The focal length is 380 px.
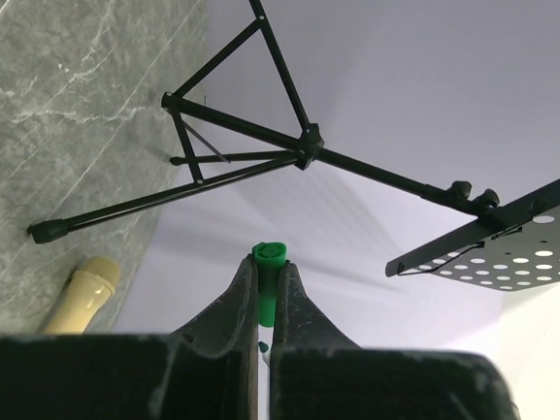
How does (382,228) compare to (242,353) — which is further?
(382,228)

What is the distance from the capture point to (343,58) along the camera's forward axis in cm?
70.2

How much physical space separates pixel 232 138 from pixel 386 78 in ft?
1.32

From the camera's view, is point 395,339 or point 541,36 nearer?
point 541,36

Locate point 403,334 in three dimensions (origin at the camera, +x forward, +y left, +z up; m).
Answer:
(0.873, -0.289, -0.291)

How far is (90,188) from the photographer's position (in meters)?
0.42

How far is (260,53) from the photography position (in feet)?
2.45

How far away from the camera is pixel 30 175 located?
300mm

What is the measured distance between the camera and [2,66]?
0.775 ft

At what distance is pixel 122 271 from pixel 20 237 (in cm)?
35.2

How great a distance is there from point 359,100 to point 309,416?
802 mm

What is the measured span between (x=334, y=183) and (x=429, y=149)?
23.9 cm

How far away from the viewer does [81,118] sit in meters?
0.35

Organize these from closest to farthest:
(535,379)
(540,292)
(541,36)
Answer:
1. (541,36)
2. (535,379)
3. (540,292)

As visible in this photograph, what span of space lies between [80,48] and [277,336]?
0.33 meters

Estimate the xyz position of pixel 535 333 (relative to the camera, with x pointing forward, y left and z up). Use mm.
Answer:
(985, -685, -330)

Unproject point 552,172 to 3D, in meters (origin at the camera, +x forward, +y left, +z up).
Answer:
(0.811, -0.596, 0.083)

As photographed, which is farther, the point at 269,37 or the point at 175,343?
the point at 269,37

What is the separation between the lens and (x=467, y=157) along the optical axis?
84.1cm

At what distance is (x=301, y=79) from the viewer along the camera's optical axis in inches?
30.36

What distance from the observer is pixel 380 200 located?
38.43 inches

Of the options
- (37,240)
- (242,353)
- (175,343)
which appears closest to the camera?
(175,343)

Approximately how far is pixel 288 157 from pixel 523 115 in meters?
0.51
